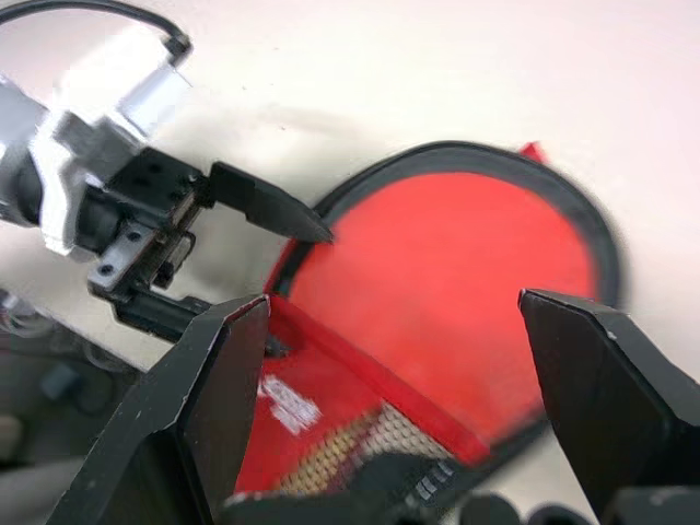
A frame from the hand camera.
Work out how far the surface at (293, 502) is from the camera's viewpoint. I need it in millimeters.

51 millimetres.

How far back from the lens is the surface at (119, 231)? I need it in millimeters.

191 millimetres.

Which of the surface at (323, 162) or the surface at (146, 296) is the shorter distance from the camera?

The surface at (146, 296).

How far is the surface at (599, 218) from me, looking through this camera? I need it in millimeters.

217 millimetres.

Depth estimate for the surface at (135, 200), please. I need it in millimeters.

187 millimetres.

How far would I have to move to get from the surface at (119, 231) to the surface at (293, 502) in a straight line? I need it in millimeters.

173 millimetres.

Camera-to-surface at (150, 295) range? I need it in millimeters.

182 millimetres.

